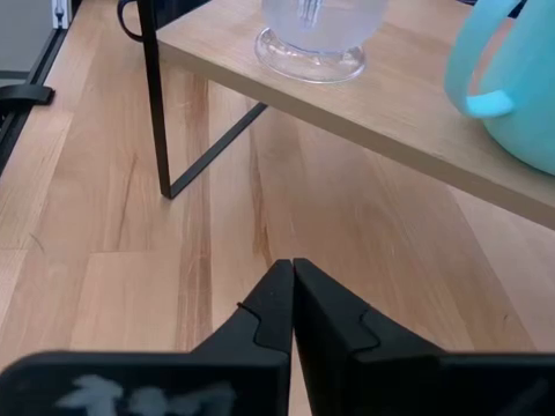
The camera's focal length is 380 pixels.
The image puts the surface at (x=512, y=39) at a depth of 163 mm.
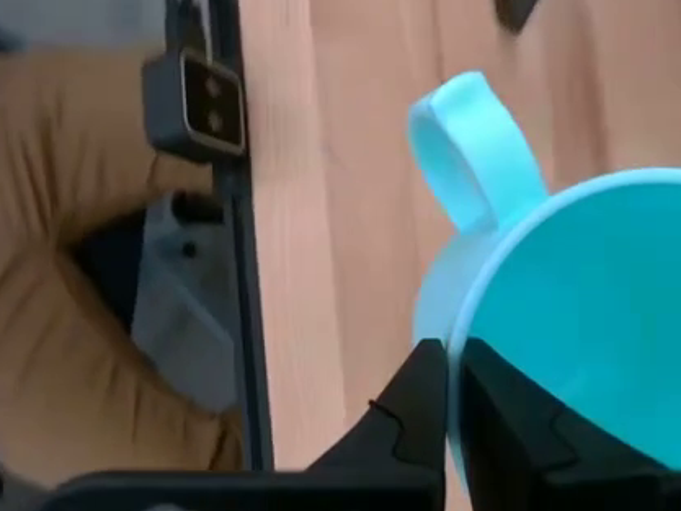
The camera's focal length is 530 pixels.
The image puts the surface at (x=582, y=77) at a depth of 236 mm.
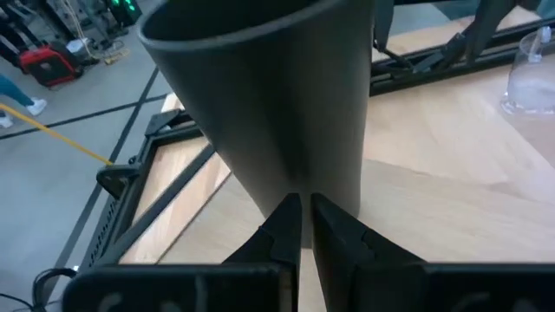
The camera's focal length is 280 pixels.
The image puts the surface at (x=525, y=234) at a depth of 134 mm.
